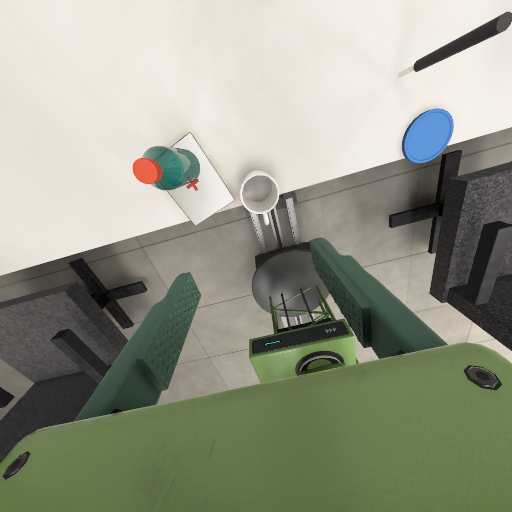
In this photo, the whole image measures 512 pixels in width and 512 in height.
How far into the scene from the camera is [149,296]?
5.014ft

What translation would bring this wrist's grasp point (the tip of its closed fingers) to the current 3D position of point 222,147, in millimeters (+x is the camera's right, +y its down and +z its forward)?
(-68, -236, 272)

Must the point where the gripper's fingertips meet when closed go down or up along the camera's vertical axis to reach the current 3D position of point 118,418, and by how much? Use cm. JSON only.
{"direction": "down", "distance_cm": 3.0}

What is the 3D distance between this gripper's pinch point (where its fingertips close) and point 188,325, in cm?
5.7

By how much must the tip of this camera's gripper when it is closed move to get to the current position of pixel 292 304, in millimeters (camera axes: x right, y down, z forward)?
(237, 303, 1131)

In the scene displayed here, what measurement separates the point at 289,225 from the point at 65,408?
1.507 m

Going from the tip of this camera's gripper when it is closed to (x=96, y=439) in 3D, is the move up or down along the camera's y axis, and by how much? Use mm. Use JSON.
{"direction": "down", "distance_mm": 31}

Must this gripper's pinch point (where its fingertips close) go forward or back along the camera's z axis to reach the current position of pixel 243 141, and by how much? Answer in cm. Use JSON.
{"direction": "forward", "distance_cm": 26.9}

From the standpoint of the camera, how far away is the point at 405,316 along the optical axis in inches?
2.48

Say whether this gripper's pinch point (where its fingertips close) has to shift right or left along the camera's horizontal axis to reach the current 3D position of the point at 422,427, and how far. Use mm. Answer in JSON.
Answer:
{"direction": "right", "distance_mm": 29}

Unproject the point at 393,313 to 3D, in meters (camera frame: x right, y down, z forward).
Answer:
(0.045, 0.019, 0.065)

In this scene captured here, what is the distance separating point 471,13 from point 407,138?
19.1 centimetres

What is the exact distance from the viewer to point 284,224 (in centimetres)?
129.9

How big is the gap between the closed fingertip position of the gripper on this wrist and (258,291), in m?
1.094

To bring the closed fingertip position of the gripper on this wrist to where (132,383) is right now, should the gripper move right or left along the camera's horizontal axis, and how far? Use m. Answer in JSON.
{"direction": "left", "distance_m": 0.044}

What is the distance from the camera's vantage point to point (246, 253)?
1387 mm

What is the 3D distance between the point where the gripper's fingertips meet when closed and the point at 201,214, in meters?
0.368

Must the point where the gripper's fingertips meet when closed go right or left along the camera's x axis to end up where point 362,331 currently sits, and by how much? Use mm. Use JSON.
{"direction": "right", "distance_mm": 44}

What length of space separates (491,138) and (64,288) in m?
2.338

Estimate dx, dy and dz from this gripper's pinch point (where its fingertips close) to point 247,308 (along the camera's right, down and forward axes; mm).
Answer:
(-66, 419, 1473)
